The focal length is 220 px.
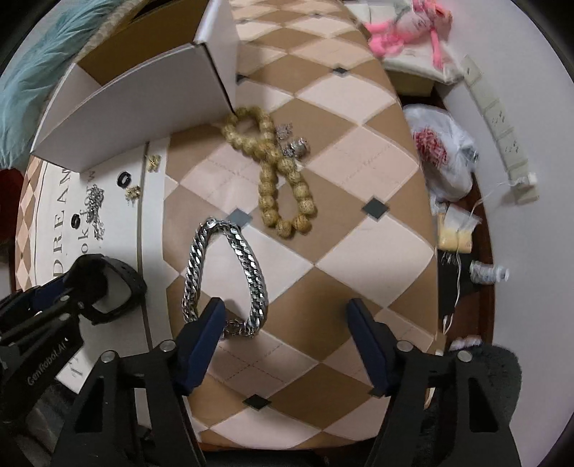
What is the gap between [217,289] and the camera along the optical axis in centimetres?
12.8

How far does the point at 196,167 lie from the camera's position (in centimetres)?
13.5

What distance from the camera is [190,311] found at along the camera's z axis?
126mm

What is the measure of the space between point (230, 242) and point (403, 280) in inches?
4.27

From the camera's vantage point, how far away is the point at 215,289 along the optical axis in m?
0.128

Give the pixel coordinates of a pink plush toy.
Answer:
(401,32)

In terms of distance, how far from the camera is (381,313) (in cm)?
12.1

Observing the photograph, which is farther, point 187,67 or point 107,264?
point 107,264

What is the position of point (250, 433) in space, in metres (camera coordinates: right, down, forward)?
(-0.025, 0.140, 0.118)

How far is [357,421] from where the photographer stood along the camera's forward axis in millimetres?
115

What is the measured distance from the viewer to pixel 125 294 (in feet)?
0.430

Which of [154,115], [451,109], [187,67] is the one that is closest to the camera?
[187,67]

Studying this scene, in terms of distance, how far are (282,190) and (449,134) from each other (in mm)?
576

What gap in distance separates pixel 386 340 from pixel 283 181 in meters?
0.103

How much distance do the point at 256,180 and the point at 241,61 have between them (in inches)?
4.88

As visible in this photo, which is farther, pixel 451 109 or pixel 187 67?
pixel 451 109

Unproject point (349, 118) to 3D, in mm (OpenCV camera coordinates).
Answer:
(45, -87, 132)

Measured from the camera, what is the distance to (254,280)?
125 mm

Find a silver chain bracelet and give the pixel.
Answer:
(222, 272)

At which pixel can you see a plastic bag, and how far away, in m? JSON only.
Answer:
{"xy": [441, 154], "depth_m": 0.394}

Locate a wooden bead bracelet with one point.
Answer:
[280, 172]
